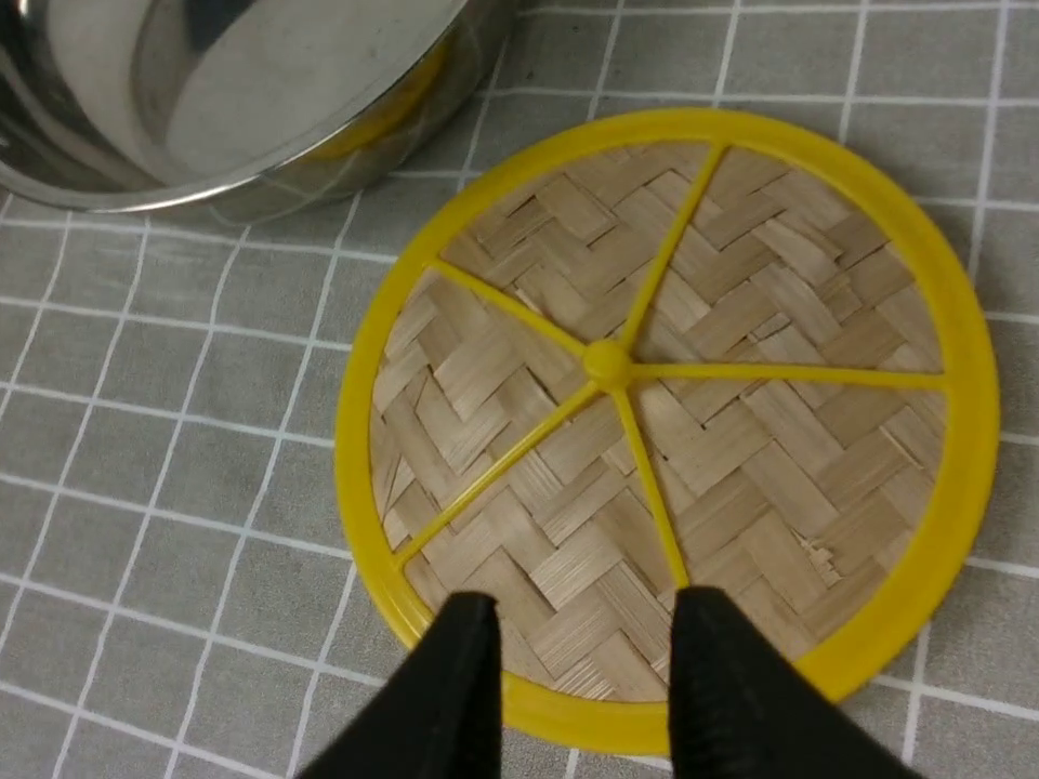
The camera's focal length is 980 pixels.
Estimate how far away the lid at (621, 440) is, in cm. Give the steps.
Physical size ≈ 22.3 cm
Endpoints: (344, 526), (987, 327)
Size in the image = √((987 - 344)² + (526 - 327)²) = 673 px
Depth = focal length · physical size / size in the image = 980 · 22.3 / 673 = 32.5 cm
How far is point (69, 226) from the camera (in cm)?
46.4
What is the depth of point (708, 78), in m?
0.373
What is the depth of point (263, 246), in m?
0.423
